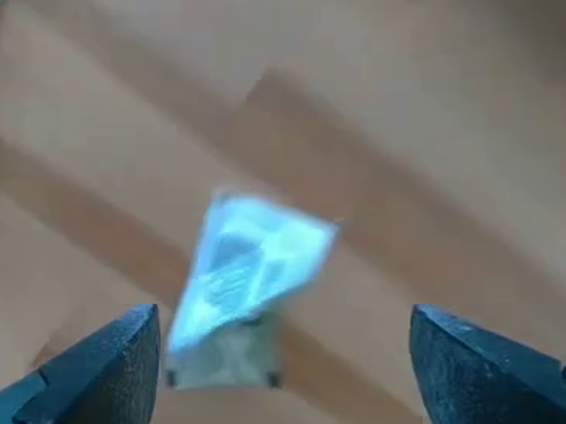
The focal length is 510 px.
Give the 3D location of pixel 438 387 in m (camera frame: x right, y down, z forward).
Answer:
(0.028, 0.032, 0.094)

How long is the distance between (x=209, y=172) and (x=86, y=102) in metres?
0.037

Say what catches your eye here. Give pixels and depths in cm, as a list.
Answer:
- single folded packet [244, 279]: 13.6 cm

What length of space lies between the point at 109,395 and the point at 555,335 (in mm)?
142

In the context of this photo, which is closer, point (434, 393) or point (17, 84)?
point (434, 393)

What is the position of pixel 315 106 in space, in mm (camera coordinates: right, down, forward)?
(9, -28, 140)

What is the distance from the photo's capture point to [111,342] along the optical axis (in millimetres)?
83

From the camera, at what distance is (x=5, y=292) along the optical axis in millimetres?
136

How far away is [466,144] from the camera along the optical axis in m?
0.147

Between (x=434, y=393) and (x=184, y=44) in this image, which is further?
(x=184, y=44)

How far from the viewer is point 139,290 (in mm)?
141

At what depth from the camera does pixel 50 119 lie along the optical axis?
13.1cm

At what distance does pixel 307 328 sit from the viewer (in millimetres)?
150

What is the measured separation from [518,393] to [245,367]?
90mm

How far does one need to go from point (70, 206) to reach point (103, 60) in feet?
0.131

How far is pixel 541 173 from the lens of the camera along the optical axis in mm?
152

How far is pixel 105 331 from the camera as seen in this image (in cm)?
8.8

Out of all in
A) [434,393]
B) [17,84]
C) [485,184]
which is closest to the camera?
[434,393]
